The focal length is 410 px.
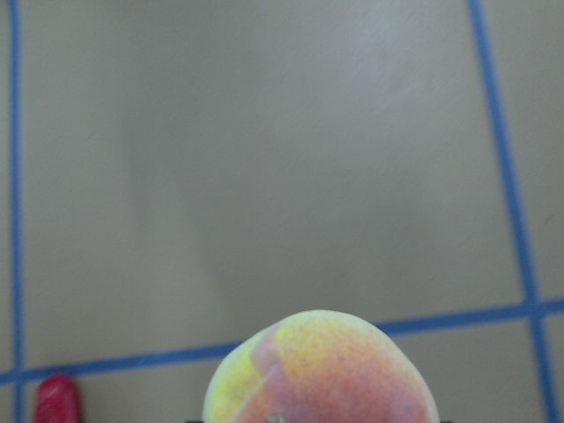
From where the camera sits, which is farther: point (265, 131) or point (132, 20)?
point (132, 20)

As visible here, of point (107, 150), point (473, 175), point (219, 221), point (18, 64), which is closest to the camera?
point (473, 175)

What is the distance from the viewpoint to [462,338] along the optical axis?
285mm

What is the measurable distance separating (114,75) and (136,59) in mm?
24

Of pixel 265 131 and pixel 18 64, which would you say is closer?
pixel 265 131

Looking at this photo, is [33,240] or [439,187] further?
[33,240]

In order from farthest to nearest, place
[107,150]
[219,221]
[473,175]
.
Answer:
[107,150]
[219,221]
[473,175]

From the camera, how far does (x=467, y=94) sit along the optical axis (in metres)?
0.306

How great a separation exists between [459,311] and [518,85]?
172 mm

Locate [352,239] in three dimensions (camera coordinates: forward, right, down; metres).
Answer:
(0.307, 0.053, 0.022)

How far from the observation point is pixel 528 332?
0.279 m

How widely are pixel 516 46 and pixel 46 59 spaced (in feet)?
1.320

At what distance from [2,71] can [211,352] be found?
12.89 inches

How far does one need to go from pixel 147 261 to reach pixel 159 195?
5.5 cm

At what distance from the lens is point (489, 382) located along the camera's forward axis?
0.279 metres

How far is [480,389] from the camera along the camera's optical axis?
10.98 inches

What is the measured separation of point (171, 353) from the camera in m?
0.318

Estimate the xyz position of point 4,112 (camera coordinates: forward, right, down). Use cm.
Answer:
(37.6, -25.7, -9.1)

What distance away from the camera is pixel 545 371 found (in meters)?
0.274

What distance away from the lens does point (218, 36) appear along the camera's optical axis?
349 mm

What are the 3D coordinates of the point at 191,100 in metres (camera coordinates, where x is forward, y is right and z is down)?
(0.345, -0.077, -0.093)

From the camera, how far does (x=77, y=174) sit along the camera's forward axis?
354 millimetres

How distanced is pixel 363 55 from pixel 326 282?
0.597 ft
